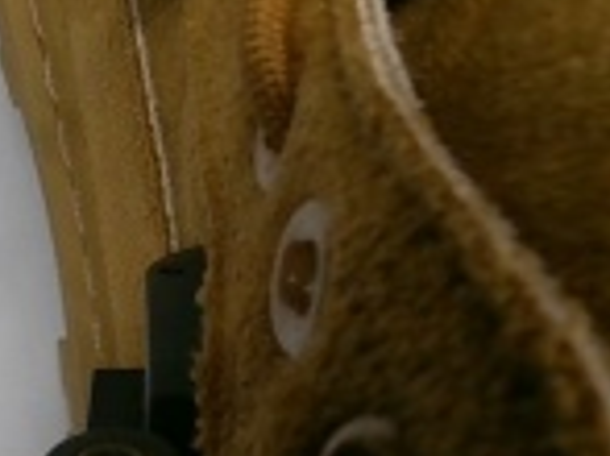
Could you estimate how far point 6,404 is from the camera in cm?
18.6

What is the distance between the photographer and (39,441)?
19.0 cm

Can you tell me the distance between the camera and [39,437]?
0.189m

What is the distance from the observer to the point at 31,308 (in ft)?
0.608

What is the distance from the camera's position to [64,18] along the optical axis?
0.495 feet

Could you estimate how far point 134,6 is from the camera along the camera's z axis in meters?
0.140

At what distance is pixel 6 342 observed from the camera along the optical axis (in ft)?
0.606

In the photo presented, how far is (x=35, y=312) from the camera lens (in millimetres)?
186
